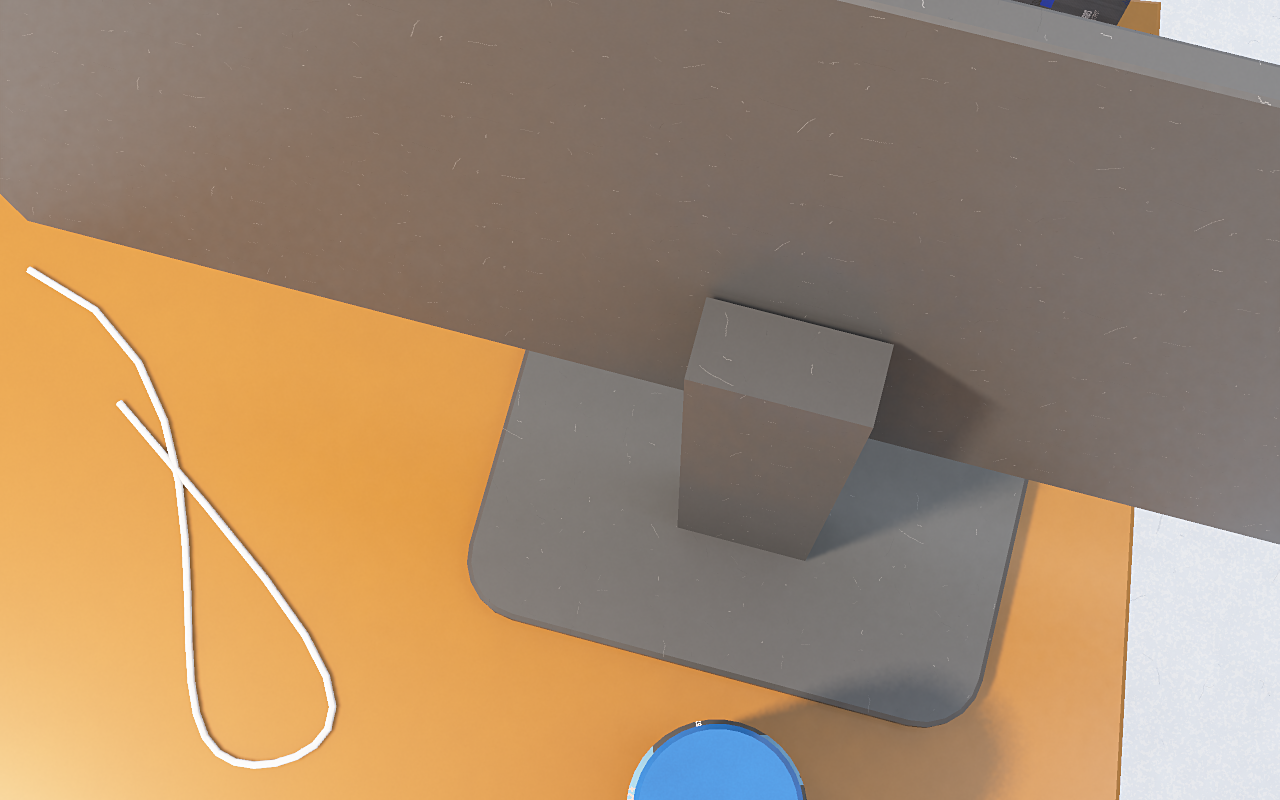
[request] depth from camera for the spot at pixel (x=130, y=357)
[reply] 0.844 m from the camera.
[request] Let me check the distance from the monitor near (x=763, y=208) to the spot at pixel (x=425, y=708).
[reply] Straight line: 0.397 m.
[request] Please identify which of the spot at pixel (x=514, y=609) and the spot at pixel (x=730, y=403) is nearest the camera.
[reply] Should be the spot at pixel (x=730, y=403).
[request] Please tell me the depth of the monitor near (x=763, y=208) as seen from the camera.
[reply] Maybe 0.476 m.
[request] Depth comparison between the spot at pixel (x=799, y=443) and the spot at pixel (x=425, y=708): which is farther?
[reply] The spot at pixel (x=425, y=708) is further away.
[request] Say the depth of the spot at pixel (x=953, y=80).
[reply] I'd estimate 0.373 m.
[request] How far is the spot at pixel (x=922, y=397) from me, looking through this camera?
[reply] Around 0.610 m.
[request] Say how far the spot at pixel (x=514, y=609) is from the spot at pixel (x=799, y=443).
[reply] I'd say 0.248 m.
